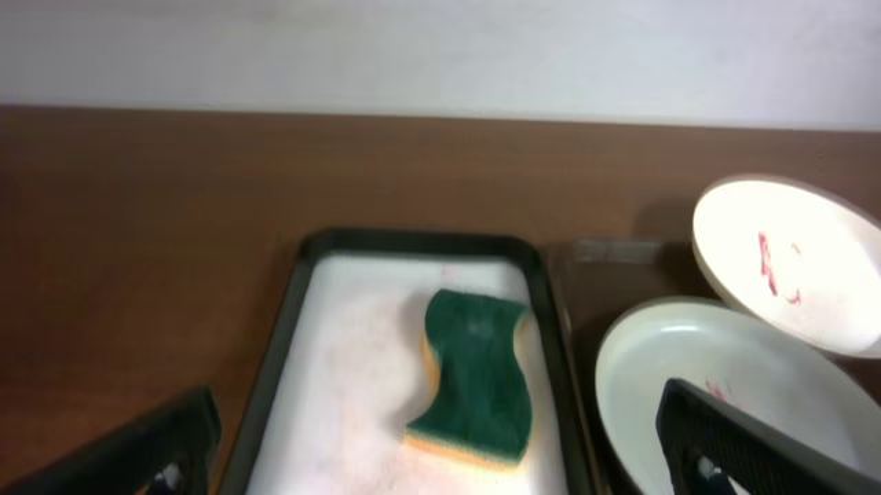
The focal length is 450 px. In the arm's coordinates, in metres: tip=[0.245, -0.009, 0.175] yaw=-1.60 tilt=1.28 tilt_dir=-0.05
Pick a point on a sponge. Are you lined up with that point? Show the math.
Sponge: pixel (472, 426)
Where the gripper would land if it went straight down: below the image
Error right in the image ≈ 0.028 m
Error up in the image ≈ 0.072 m
Image right, in the arm's axes = (cos(yaw), sin(yaw)) = (cos(-1.60), sin(-1.60)) = (-0.029, -1.000)
Image up, in the arm's axes = (-sin(yaw), cos(yaw)) = (1.000, -0.029)
Move = error right × image right + error up × image up = 0.028 × (-0.029, -1.000) + 0.072 × (1.000, -0.029) = (0.071, -0.030) m
Goal = tip + move = (0.245, -0.009) + (0.071, -0.030) = (0.316, -0.039) m
Length of the move = √(0.071² + (-0.030)²) = 0.077 m
Lined up (within 0.02 m)? 0.077 ≥ 0.02, so no
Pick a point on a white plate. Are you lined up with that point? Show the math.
White plate: pixel (693, 341)
Where the gripper would land if it went straight down: below the image
Error right in the image ≈ 0.206 m
Error up in the image ≈ 0.158 m
Image right, in the arm's axes = (cos(yaw), sin(yaw)) = (cos(-1.60), sin(-1.60)) = (-0.029, -1.000)
Image up, in the arm's axes = (-sin(yaw), cos(yaw)) = (1.000, -0.029)
Move = error right × image right + error up × image up = 0.206 × (-0.029, -1.000) + 0.158 × (1.000, -0.029) = (0.152, -0.211) m
Goal = tip + move = (0.245, -0.009) + (0.152, -0.211) = (0.397, -0.220) m
Length of the move = √(0.152² + (-0.211)²) = 0.260 m
Lined up (within 0.02 m)? 0.260 ≥ 0.02, so no
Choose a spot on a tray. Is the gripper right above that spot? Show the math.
Tray: pixel (368, 275)
Where the gripper would land if it went straight down: below the image
Error right in the image ≈ -0.049 m
Error up in the image ≈ 0.208 m
Image right, in the arm's axes = (cos(yaw), sin(yaw)) = (cos(-1.60), sin(-1.60)) = (-0.029, -1.000)
Image up, in the arm's axes = (-sin(yaw), cos(yaw)) = (1.000, -0.029)
Move = error right × image right + error up × image up = -0.049 × (-0.029, -1.000) + 0.208 × (1.000, -0.029) = (0.209, 0.043) m
Goal = tip + move = (0.245, -0.009) + (0.209, 0.043) = (0.454, 0.034) m
Length of the move = √(0.209² + 0.043²) = 0.213 m
Lined up (within 0.02 m)? 0.213 ≥ 0.02, so no
